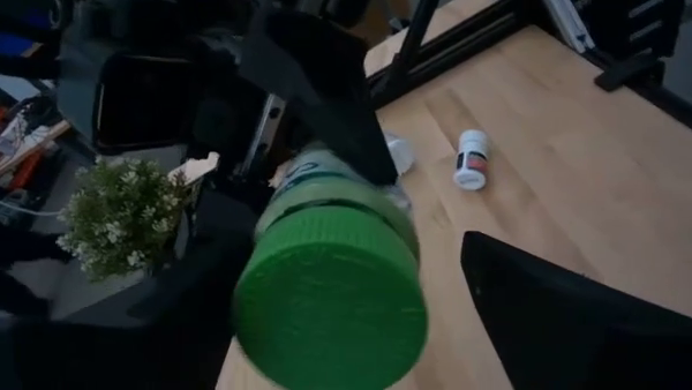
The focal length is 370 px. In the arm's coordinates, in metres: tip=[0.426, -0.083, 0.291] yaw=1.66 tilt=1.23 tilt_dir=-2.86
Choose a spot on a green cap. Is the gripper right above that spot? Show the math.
Green cap: pixel (330, 313)
Going straight down, the gripper lands at: (364, 250)
Offset right in the picture: about -0.001 m
Offset up in the picture: about -0.028 m
Picture right, in the arm's axes = (cos(yaw), sin(yaw)) = (cos(1.66), sin(1.66)) = (-0.089, 0.996)
Picture up, in the arm's axes = (-sin(yaw), cos(yaw)) = (-0.996, -0.089)
Move = offset right * picture right + offset up * picture up = -0.001 * (-0.089, 0.996) + (-0.028) * (-0.996, -0.089) = (0.028, 0.001) m
Goal = tip + move = (0.426, -0.083) + (0.028, 0.001) = (0.454, -0.082) m
Length of the move = sqrt(0.028^2 + 0.001^2) = 0.028 m
Lined up (within 0.02 m)? 0.028 >= 0.02, so no
